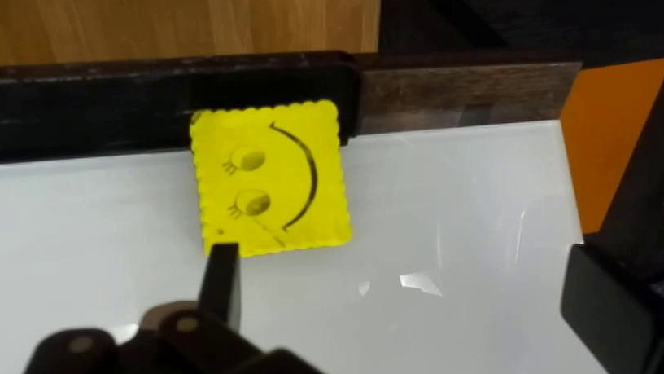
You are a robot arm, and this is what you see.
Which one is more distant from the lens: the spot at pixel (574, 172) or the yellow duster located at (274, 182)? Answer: The spot at pixel (574, 172).
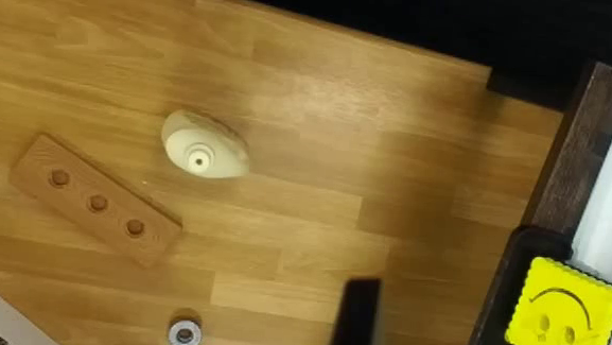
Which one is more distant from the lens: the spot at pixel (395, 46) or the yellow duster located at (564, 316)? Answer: The spot at pixel (395, 46).
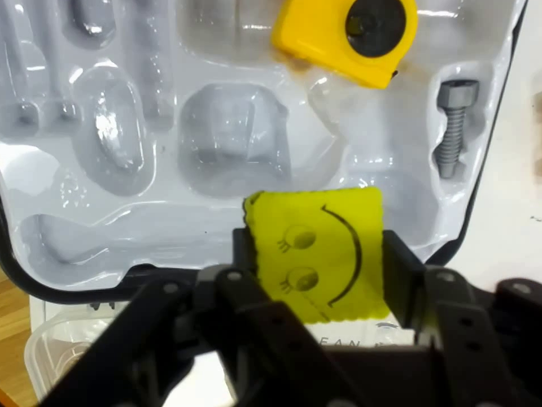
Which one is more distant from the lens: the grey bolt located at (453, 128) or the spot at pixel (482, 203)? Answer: The spot at pixel (482, 203).
